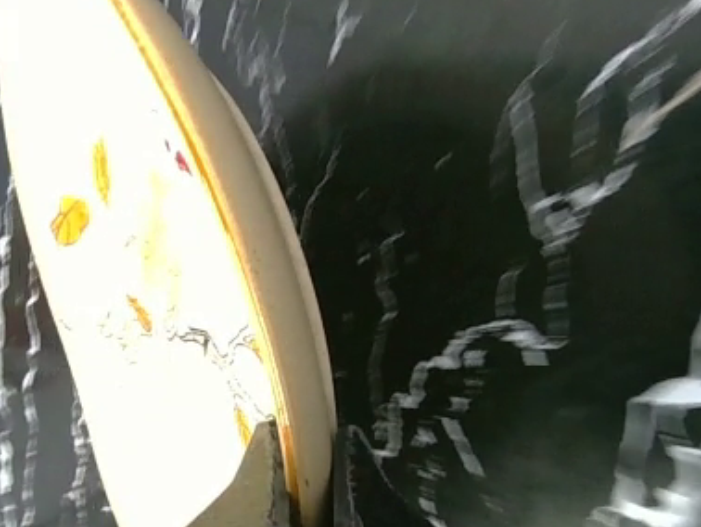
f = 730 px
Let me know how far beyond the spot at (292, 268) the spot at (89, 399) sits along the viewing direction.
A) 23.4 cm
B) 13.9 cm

B) 13.9 cm

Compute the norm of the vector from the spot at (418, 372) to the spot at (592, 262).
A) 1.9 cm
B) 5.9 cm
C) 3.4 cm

B) 5.9 cm

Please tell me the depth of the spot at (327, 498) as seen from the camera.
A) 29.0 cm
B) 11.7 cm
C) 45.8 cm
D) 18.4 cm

B) 11.7 cm

